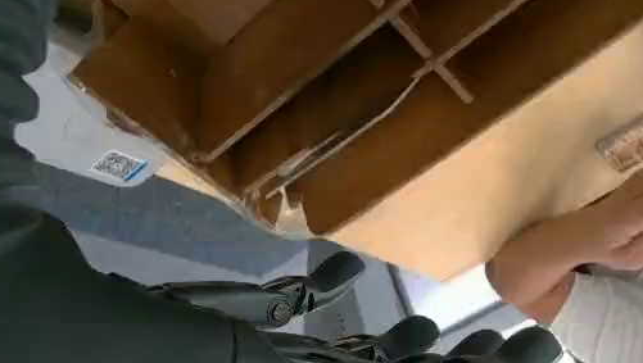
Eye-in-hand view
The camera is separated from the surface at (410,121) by 0.24 metres.
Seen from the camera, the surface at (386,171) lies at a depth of 0.24 metres.
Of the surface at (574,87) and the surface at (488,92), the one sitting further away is the surface at (574,87).
